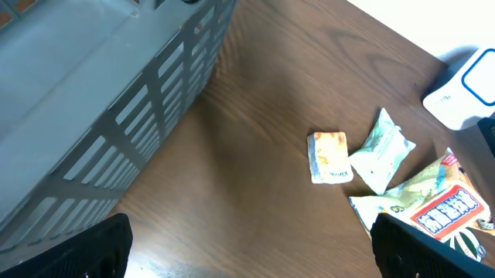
[request] Left or right: where is the pale green pouch relative to the jaws? Tell me briefly.
[reply] My answer: right.
[request] Which way to the grey slatted plastic basket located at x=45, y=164 from the tool tip, left or right? Tell me briefly.
[reply] Hmm, left.
[request] In the wrist-mounted camera's picture, how far above or below the tool's aim does the grey slatted plastic basket appear in centimetres? Tell me briefly.
[reply] 3.0 centimeters up relative to the gripper axis.
